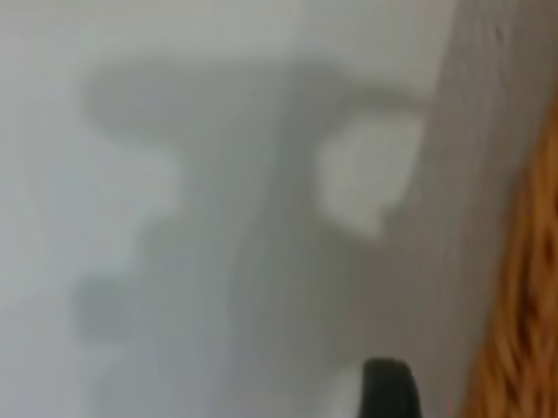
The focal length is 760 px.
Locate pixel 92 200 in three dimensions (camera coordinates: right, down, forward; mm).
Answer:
(-69, -3, 286)

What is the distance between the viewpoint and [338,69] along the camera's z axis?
289mm

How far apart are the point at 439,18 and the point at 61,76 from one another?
0.141 meters

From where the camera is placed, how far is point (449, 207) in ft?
0.959

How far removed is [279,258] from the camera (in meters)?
0.291

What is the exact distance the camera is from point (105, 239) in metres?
0.287

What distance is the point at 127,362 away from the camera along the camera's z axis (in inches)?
11.38

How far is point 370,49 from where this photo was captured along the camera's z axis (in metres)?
0.290

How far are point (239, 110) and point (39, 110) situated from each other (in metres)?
0.073

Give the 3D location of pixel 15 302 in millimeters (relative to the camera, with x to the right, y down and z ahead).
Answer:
(-97, 35, 286)

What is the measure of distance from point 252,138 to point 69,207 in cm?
7.2

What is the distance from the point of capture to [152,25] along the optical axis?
0.285m

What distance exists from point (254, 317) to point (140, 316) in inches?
1.70

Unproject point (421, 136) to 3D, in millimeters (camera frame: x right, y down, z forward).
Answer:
(54, -28, 291)

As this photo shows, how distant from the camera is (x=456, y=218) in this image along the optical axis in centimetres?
29.2

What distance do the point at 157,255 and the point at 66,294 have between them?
3.6 centimetres

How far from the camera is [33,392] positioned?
0.943 ft

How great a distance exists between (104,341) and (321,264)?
0.087 m
